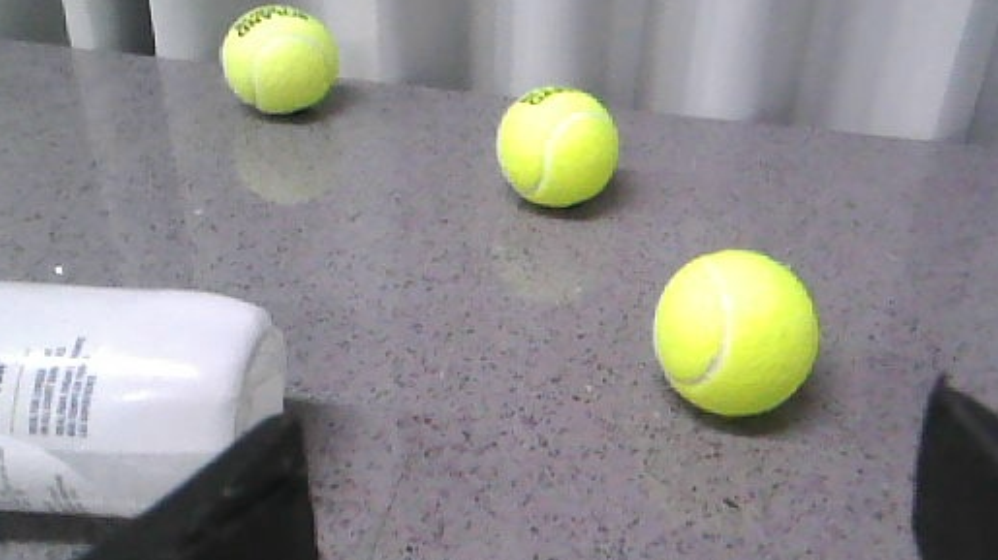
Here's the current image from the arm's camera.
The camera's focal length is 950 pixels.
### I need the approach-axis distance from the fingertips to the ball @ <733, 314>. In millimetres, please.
around 234 mm

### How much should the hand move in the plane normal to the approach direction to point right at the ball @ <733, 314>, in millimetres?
right 48 mm and down 97 mm

